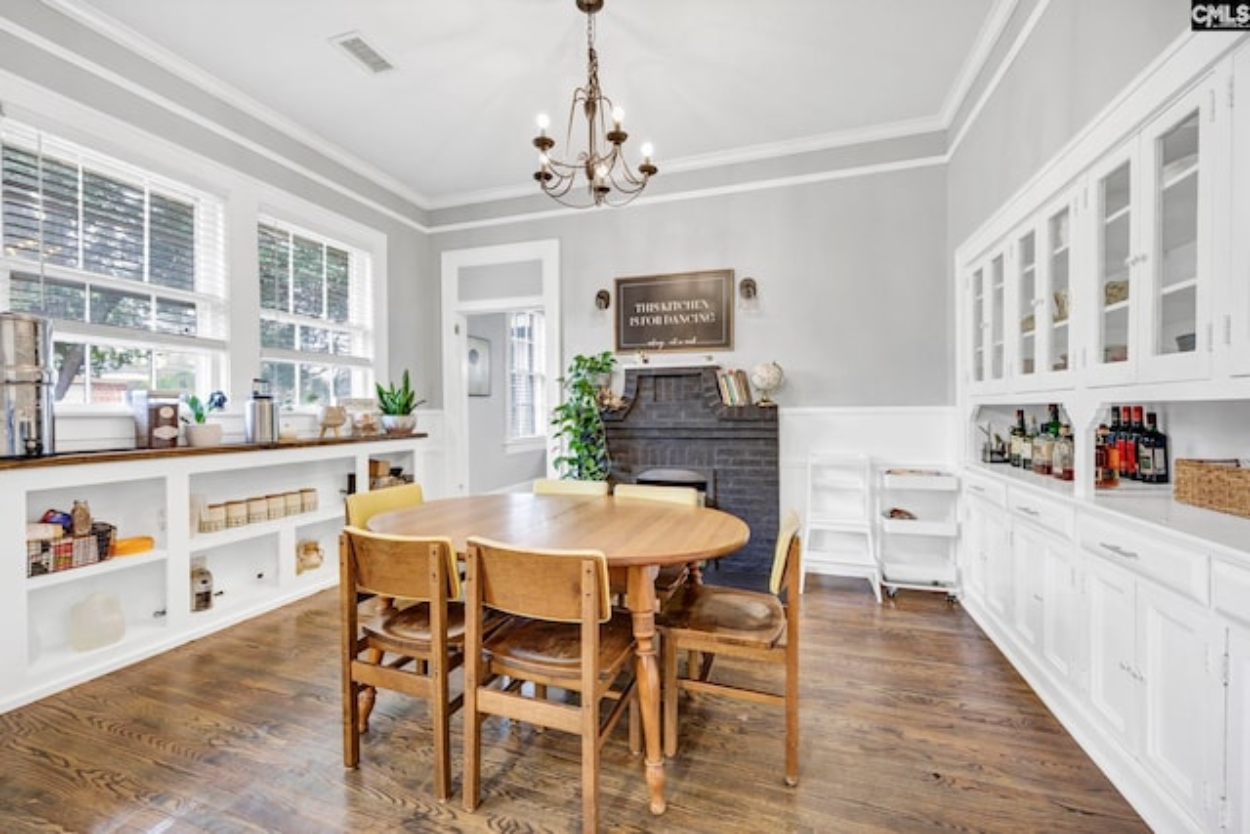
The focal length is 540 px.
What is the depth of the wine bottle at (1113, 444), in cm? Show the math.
Edge pixels: (1115, 405), (1115, 483)
Actual size ≈ 32.4 cm
Apparent size = 483 - 405 = 78 px
Distance from the camera = focal length · actual size / apparent size = 540 · 32.4 / 78 = 224.3 cm
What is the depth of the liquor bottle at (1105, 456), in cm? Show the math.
Edge pixels: (1105, 425), (1105, 489)
Actual size ≈ 27.0 cm
Apparent size = 489 - 425 = 64 px
Distance from the camera = focal length · actual size / apparent size = 540 · 27.0 / 64 = 227.8 cm
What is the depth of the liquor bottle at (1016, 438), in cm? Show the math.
Edge pixels: (1019, 408), (1016, 467)
Actual size ≈ 31.8 cm
Apparent size = √((1019 - 1016)² + (467 - 408)²) = 59 px
Distance from the camera = focal length · actual size / apparent size = 540 · 31.8 / 59 = 291.1 cm
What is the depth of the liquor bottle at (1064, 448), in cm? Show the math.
Edge pixels: (1063, 423), (1063, 480)
Actual size ≈ 25.9 cm
Apparent size = 480 - 423 = 57 px
Distance from the camera = focal length · actual size / apparent size = 540 · 25.9 / 57 = 245.4 cm
